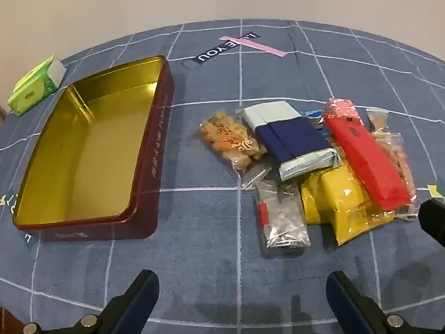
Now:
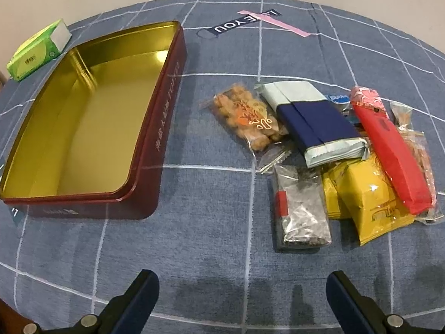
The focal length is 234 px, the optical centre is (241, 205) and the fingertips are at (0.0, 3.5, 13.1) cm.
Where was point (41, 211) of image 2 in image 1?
[53, 235]
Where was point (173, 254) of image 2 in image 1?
[172, 265]
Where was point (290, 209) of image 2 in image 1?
[271, 218]
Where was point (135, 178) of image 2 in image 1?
[136, 201]
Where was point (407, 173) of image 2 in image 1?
[378, 175]
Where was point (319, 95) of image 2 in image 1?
[293, 113]
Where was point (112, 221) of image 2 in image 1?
[118, 241]
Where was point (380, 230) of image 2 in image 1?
[357, 230]
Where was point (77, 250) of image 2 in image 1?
[88, 268]
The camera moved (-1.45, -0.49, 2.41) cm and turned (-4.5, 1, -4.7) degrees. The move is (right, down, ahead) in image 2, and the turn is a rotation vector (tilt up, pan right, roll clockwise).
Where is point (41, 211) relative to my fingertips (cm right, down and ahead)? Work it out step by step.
Same point in image 1: (53, 235)
Lens distortion: too large to triangulate
Depth by eye ≈ 16.2 cm
Right of the camera ≈ -19.1 cm
Down from the camera ≈ 0.6 cm
Offset = (right, down, depth) − fingertips = (-19.1, 0.6, 16.2) − (0.0, 3.5, 13.1) = (-19.1, -2.9, 3.1) cm
Is that point where the fingertips would close? no
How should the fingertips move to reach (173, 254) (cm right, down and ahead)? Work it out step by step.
Same point in image 1: (172, 265)
Lens distortion: too large to triangulate
Depth by eye ≈ 17.4 cm
Right of the camera ≈ -5.3 cm
Down from the camera ≈ 3.8 cm
Offset = (right, down, depth) − fingertips = (-5.3, 3.8, 17.4) − (0.0, 3.5, 13.1) = (-5.3, 0.3, 4.3) cm
Is that point where the fingertips would close? no
